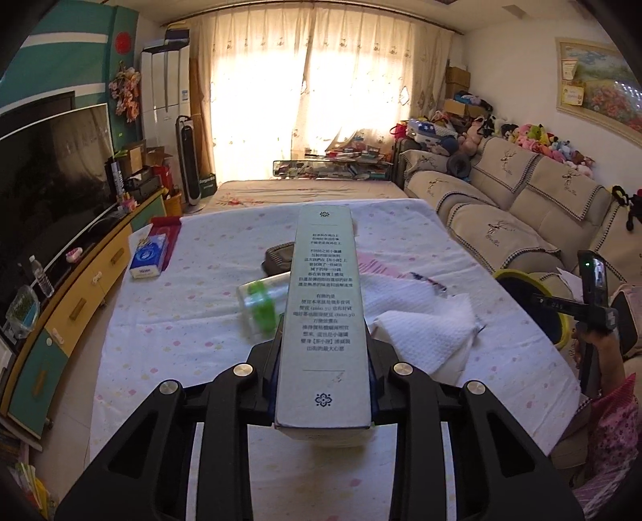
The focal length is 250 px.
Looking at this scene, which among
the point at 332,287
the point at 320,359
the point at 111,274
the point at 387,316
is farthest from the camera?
the point at 111,274

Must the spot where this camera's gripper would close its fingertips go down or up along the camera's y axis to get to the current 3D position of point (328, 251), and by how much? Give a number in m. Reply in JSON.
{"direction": "up", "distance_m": 0.041}

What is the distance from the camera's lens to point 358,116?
244.2cm

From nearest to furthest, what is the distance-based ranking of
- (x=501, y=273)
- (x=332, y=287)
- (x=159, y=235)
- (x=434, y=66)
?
(x=332, y=287) → (x=159, y=235) → (x=501, y=273) → (x=434, y=66)

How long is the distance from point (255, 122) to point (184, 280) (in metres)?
2.67

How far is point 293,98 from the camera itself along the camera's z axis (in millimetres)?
2277

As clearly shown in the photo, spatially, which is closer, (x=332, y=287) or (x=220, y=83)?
(x=332, y=287)

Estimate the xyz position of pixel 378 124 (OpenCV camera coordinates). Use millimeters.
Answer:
(689, -1640, 2502)

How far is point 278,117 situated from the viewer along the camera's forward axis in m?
2.39

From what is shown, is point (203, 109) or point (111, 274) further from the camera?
point (203, 109)

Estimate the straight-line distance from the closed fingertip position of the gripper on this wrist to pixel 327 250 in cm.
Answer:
4.3

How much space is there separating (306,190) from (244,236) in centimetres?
185.0

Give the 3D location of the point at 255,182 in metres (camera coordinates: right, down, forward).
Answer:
(-0.655, -0.837, 2.383)

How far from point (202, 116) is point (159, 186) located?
107.4 centimetres

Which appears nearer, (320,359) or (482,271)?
(320,359)

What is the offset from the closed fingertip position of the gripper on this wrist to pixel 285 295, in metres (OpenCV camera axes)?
(-0.035, -0.002, 0.122)

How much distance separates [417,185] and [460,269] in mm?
1772

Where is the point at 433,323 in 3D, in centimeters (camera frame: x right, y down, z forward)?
(10.3, 5.3, 20.2)

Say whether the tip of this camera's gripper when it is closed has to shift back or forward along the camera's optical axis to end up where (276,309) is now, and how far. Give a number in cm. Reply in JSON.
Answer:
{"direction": "forward", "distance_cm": 11.4}

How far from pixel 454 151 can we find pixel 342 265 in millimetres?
2514

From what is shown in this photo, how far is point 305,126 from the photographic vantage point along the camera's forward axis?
8.184 ft

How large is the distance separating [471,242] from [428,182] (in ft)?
2.48

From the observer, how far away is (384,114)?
95.43 inches

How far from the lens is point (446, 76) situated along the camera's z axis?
6.702ft

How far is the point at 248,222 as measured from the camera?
1.455ft

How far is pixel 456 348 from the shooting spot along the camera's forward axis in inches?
6.86

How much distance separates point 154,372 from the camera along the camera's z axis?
0.666ft
